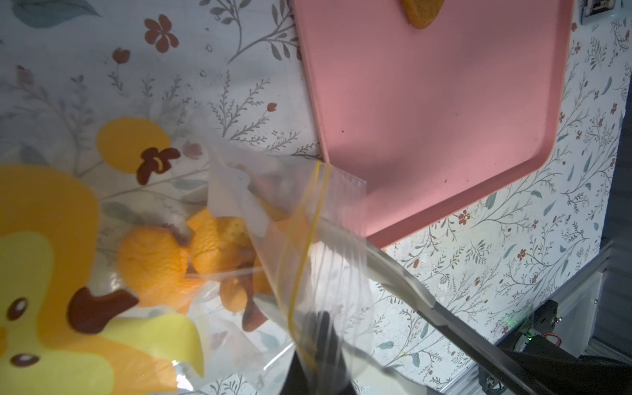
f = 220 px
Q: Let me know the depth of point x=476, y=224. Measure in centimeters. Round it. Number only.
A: 27
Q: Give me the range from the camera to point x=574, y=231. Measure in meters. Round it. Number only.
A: 0.38
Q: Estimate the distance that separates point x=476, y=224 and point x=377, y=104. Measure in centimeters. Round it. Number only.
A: 20
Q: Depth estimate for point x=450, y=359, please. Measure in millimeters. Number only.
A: 318
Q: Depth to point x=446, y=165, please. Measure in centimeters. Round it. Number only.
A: 23
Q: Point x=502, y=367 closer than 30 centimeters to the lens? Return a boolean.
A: true
